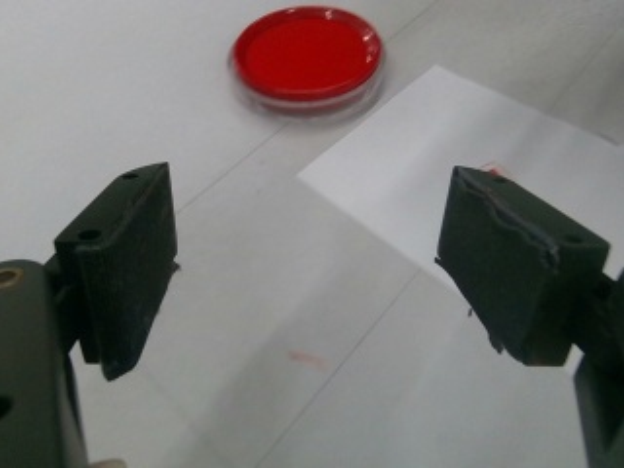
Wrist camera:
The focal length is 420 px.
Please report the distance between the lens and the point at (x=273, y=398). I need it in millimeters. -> Looks like 134 millimeters.
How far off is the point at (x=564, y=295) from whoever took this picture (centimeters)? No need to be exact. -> Somewhere near 7 centimeters.
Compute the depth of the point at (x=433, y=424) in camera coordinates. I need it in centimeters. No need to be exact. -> 13 centimeters, roughly.
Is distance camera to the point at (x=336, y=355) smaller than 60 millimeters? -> nope
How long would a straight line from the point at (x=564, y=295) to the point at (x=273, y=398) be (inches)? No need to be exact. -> Looks like 4 inches.
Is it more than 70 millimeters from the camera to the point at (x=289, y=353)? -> yep
